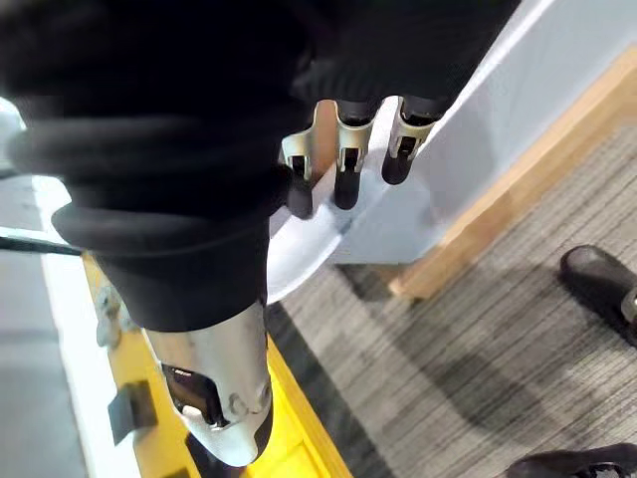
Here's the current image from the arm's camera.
Input: What's farther from the viewpoint: the point at (520, 53) or the point at (355, 112)?
Output: Looks like the point at (520, 53).
Input: camera to the point at (142, 348) distance pls
Answer in cm.
Output: Maybe 72.8 cm.
Input: What is the true 3D distance from the point at (429, 75) to the point at (474, 108)? Answer in cm.
Output: Just about 15.7 cm.
Input: Which sits closer to the camera, the point at (362, 442) or the point at (474, 108), in this frame?
Output: Pretty sure it's the point at (474, 108).
Input: If I drew a straight line from the point at (142, 348) to the point at (362, 442), how long would it be? Answer in cm.
Output: Approximately 54.9 cm.
Input: What's the distance between the point at (520, 53) and the point at (460, 459)? Answer in cm.
Output: Just about 62.2 cm.
